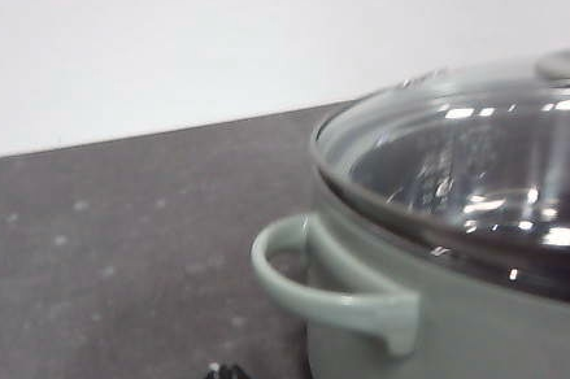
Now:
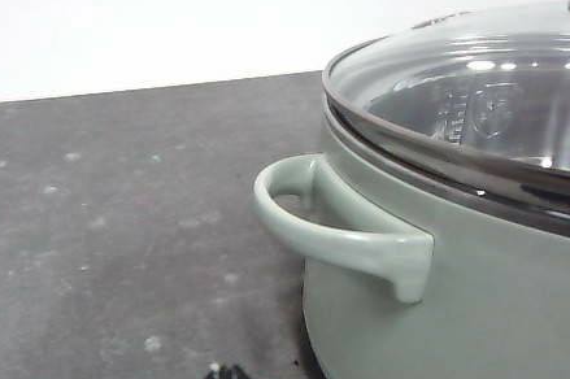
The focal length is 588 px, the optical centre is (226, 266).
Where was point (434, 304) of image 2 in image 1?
[424, 356]
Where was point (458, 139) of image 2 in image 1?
[447, 181]
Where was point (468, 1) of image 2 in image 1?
[455, 33]
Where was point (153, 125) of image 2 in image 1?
[157, 170]
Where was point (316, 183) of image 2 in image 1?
[309, 243]
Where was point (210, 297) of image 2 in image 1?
[219, 342]
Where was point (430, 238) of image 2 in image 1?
[417, 297]
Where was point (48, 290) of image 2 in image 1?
[63, 342]
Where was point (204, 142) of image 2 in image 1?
[206, 185]
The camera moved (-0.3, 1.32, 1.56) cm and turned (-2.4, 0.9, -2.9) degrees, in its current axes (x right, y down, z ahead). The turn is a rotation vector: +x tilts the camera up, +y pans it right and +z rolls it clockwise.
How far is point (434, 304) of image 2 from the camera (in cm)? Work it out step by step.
Match in image 1: (424, 356)
Lens distortion: small
With the camera's turn undone = (424, 356) rotated by (2.4, -0.9, 2.9) degrees = (409, 340)
Parallax in y = 340 - 304 = 36 px
Pixels from centre = 340 - 266 = 74 px
Depth = (focal length * move down - pixels from centre * move ahead) / parallax = (588 * 1.32 - 74 * 1.56) / 36 = (776.16 - 115.44) / 36 = 660.72 / 36 = 18.4 cm
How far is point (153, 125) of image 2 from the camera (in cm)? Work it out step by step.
Match in image 1: (157, 170)
Lens distortion: small
With the camera's turn undone = (157, 170) rotated by (2.4, -0.9, 2.9) degrees = (153, 141)
Parallax in y = 141 - 125 = 16 px
Pixels from centre = 141 - 266 = -125 px
Depth = (focal length * move down - pixels from centre * move ahead) / parallax = (588 * 1.32 - (-125) * 1.56) / 16 = (776.16 - (-195)) / 16 = 971.16 / 16 = 60.7 cm
